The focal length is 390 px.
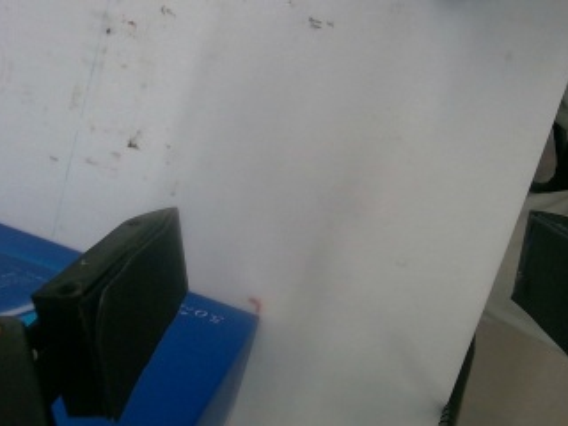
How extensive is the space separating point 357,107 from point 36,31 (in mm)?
223

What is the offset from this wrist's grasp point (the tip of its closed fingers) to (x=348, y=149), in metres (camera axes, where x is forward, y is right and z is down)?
(0.136, 0.024, -0.049)

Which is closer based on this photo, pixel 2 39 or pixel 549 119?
pixel 549 119

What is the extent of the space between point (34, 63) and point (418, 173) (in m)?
0.269

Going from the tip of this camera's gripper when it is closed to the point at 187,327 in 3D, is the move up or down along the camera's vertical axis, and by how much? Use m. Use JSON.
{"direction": "down", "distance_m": 0.059}

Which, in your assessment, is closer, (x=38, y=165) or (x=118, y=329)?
(x=118, y=329)

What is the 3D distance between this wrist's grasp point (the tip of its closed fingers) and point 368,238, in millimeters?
144

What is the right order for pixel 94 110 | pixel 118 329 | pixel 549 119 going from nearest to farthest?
pixel 118 329 < pixel 549 119 < pixel 94 110

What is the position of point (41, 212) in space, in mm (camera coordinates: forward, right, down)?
(282, -169, -1)

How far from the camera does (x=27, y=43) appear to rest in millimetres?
274

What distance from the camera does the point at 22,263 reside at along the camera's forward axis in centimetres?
23.5

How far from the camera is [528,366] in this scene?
34.60 inches

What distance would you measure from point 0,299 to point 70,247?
0.090 m

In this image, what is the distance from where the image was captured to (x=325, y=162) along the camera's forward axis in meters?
0.251

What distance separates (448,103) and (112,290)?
0.757ft

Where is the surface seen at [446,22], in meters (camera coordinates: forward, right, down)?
(0.234, 0.102, -0.120)

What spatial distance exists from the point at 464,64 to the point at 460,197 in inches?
3.31

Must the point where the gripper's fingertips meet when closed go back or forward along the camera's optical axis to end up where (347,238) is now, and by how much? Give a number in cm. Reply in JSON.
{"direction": "forward", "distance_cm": 14.1}

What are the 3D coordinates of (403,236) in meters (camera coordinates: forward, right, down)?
(0.248, 0.079, 0.016)

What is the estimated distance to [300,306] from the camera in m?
0.261

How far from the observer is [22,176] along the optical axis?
282 mm

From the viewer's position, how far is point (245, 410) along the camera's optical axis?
273mm

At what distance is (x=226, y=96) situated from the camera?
257mm

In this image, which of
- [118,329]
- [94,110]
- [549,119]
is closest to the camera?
[118,329]

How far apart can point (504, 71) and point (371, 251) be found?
14.1cm

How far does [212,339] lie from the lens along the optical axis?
223mm

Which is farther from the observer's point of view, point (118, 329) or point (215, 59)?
point (215, 59)
